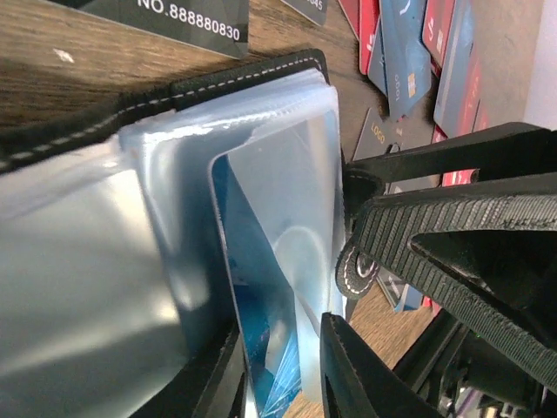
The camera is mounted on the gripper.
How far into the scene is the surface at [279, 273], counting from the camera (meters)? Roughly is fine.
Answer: 0.09 meters
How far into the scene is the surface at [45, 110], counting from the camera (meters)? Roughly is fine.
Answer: 0.06 meters
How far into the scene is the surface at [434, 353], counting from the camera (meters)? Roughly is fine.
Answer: 0.31 meters
